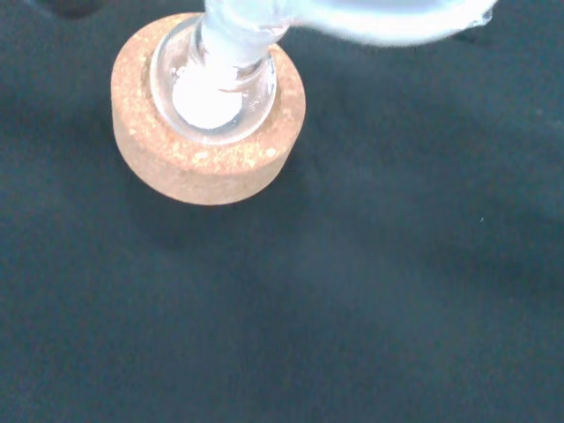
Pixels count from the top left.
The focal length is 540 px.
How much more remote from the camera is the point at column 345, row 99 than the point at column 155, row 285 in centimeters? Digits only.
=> 6.3
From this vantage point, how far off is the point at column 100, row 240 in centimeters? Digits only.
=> 21.4
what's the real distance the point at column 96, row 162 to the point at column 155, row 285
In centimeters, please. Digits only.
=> 5.9
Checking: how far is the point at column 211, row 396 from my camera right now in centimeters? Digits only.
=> 20.0
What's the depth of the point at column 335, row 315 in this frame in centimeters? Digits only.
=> 22.5
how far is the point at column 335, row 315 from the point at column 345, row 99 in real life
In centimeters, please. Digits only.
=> 11.3
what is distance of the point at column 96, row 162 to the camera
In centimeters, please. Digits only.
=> 22.7
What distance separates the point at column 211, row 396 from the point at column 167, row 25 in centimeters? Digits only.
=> 15.0
